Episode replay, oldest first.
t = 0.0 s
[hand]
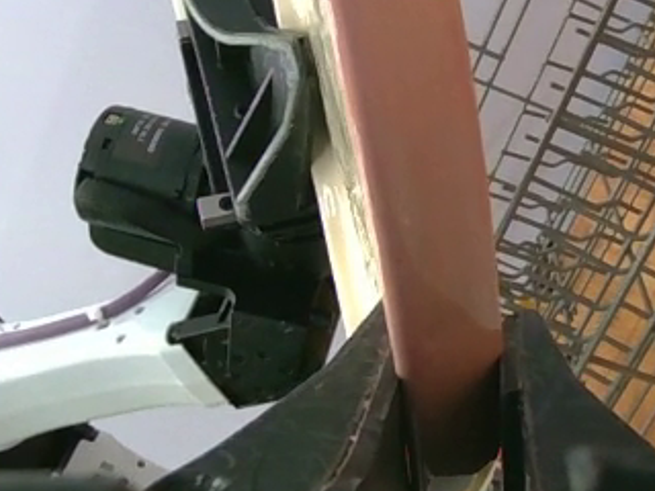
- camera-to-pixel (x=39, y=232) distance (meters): 0.949
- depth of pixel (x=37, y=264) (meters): 0.954
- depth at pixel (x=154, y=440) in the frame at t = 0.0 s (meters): 0.948
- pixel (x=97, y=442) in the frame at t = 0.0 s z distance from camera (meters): 0.618
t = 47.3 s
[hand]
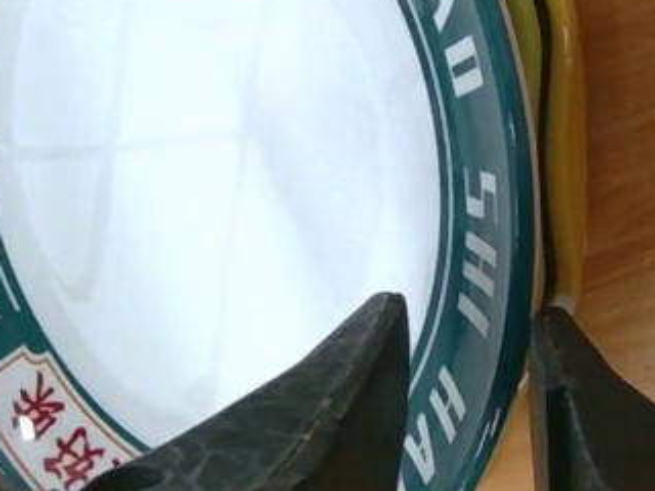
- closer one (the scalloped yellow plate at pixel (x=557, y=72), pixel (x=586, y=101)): scalloped yellow plate at pixel (x=557, y=72)
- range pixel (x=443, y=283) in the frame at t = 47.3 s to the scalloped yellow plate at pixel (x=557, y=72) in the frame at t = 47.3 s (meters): 0.045
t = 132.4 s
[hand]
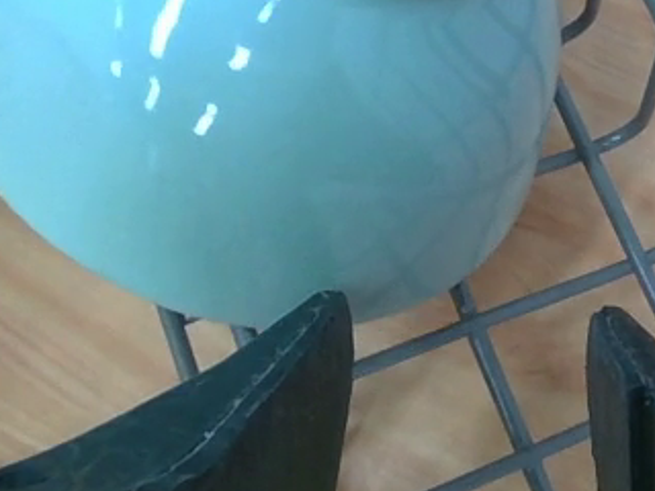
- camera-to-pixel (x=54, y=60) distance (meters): 0.136
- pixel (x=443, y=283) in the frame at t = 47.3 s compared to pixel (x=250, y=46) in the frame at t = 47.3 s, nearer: pixel (x=443, y=283) in the frame at t = 47.3 s
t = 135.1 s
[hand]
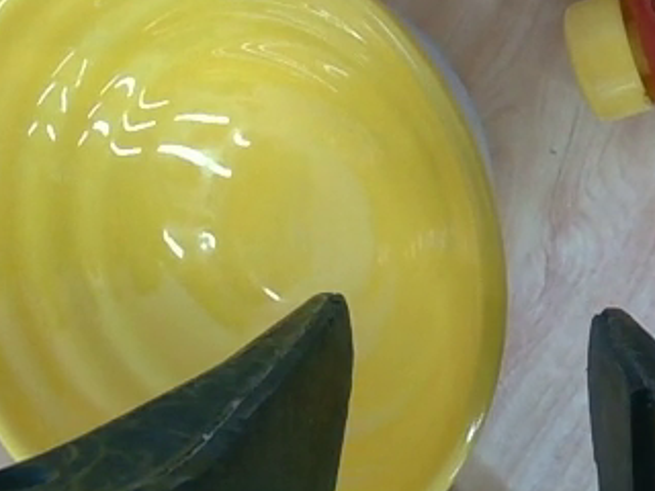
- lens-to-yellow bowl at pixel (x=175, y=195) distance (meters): 0.206
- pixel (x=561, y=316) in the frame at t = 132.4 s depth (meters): 0.225
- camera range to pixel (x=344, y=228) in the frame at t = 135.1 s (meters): 0.198
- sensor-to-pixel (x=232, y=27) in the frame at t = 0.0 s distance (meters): 0.314
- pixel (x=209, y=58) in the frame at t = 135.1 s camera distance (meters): 0.190
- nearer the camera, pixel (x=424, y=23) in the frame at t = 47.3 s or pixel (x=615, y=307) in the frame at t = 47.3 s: pixel (x=424, y=23) in the frame at t = 47.3 s
